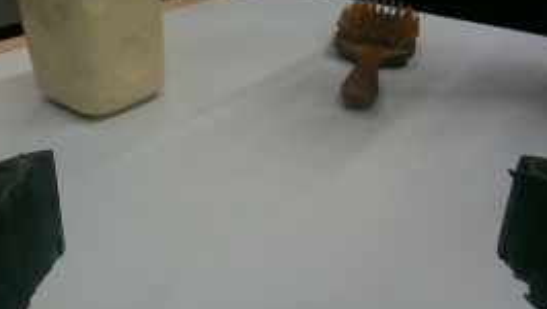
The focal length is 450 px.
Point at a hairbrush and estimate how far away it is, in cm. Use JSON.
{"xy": [379, 23], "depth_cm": 45.7}
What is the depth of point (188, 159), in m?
0.293
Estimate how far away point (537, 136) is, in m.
0.337
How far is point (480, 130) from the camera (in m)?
0.341
